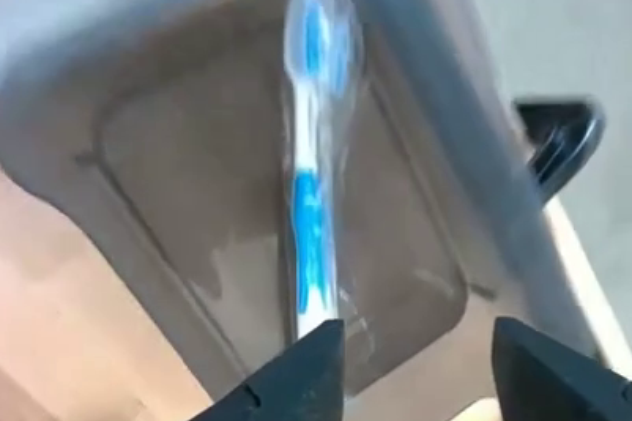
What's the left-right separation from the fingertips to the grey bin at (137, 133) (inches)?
Roughly 4.3 inches left.
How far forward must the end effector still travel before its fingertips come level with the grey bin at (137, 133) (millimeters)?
Looks like 114 millimeters.
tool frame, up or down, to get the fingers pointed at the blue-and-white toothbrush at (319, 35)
Move up.
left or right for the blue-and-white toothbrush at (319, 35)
That's left.
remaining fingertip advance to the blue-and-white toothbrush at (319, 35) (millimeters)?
Still 112 millimeters.
